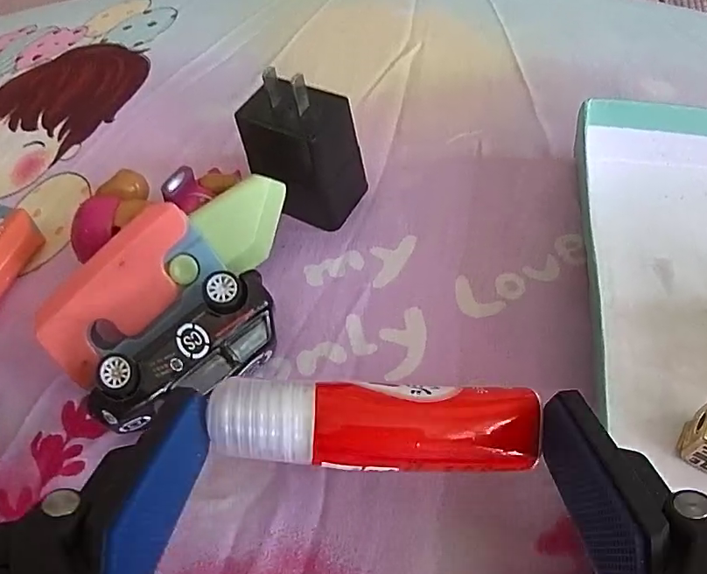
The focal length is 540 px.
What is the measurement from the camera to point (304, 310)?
7.73 inches

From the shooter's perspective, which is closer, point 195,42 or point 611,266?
point 611,266

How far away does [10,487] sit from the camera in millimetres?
162

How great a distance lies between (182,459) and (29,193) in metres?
0.227

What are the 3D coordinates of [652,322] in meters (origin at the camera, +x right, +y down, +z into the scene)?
(0.104, 0.014, 0.168)

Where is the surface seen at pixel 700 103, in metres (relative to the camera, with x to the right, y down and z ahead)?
(0.182, -0.094, 0.228)

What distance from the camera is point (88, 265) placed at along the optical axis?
6.65 inches

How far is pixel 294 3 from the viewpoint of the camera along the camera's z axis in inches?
12.80

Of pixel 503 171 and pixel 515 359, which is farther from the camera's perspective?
pixel 503 171

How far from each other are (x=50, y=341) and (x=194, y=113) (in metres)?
0.152

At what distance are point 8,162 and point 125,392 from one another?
0.686 feet

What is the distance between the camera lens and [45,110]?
28.9 cm

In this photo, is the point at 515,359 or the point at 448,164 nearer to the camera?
the point at 515,359

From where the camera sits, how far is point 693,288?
0.563 ft

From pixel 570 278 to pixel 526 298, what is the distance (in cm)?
2.0

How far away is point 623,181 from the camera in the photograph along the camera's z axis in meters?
0.203

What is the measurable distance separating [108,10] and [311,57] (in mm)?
223

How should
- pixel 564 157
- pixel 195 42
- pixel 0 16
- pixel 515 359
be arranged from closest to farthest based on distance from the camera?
pixel 515 359 → pixel 564 157 → pixel 195 42 → pixel 0 16

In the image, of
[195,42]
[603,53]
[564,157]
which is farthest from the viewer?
[195,42]

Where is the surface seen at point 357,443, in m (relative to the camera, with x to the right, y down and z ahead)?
(0.001, 0.033, 0.110)

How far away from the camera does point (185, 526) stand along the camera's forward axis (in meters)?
0.154

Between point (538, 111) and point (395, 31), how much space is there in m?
0.106

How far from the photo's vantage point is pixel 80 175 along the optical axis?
0.830 ft
